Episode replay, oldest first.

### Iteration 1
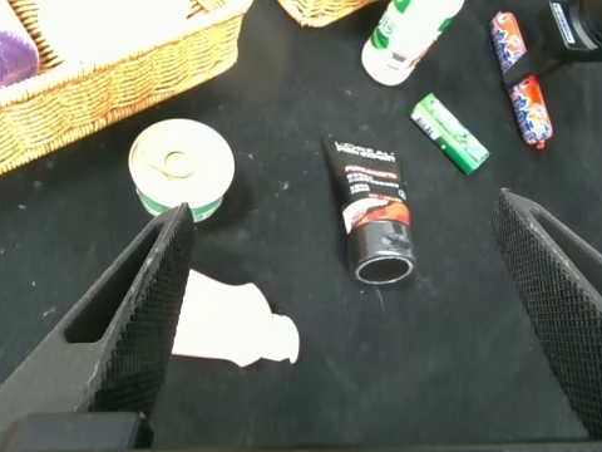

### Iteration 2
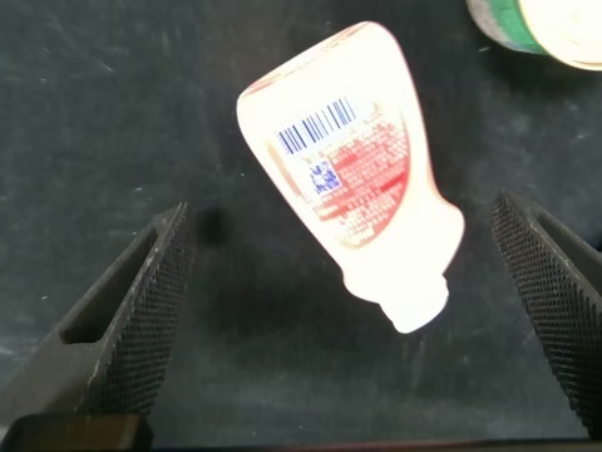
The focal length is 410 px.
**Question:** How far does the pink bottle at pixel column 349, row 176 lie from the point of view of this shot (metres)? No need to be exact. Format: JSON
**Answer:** {"answer_m": 0.12}

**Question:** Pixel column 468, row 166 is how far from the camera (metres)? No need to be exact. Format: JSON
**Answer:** {"answer_m": 0.16}

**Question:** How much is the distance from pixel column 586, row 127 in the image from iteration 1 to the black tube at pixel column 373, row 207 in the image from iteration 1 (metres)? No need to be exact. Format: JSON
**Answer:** {"answer_m": 0.35}

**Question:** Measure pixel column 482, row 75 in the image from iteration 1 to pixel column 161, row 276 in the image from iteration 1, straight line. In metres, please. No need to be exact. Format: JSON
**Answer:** {"answer_m": 0.46}

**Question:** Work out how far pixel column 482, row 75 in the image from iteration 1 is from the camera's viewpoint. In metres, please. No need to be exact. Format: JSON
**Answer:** {"answer_m": 0.44}

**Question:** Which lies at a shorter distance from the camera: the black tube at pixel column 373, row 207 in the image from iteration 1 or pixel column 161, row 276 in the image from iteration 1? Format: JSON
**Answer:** {"answer": "pixel column 161, row 276 in the image from iteration 1"}

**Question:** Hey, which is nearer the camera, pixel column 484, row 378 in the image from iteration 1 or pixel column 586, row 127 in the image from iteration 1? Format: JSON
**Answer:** {"answer": "pixel column 484, row 378 in the image from iteration 1"}

